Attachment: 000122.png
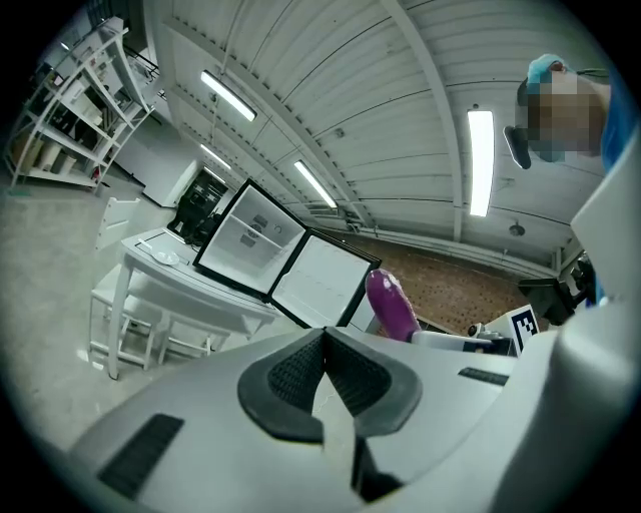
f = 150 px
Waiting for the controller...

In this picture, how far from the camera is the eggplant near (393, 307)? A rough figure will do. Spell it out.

Seventeen centimetres

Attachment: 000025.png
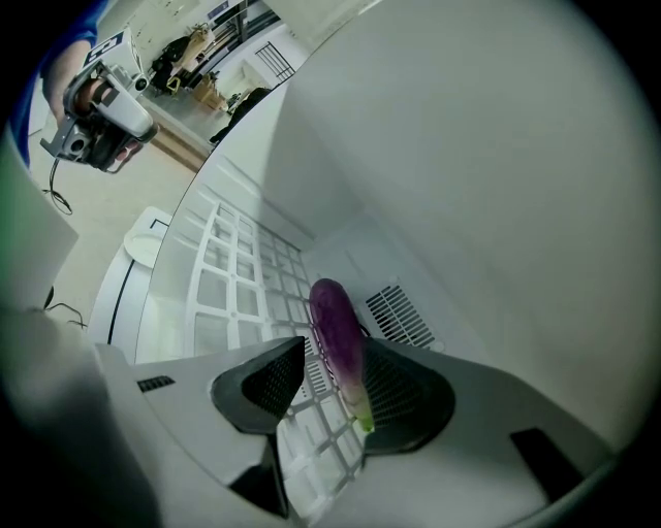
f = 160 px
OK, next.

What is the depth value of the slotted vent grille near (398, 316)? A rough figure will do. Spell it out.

Sixteen centimetres

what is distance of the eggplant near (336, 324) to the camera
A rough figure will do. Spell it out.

Fifteen centimetres

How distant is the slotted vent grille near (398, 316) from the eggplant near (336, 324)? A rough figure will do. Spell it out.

Seven centimetres

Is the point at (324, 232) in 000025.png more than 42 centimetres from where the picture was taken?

No

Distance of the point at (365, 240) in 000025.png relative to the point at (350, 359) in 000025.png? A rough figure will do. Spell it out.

Fifteen centimetres

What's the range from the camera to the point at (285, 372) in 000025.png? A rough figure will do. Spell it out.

Seven centimetres

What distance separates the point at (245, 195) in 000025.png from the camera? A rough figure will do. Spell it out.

Seventeen centimetres

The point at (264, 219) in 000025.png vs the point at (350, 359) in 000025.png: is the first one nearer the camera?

No

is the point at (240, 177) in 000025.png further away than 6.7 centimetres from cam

Yes

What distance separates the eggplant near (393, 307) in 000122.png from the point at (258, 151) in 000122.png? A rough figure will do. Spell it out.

Four hundred thirty-five centimetres

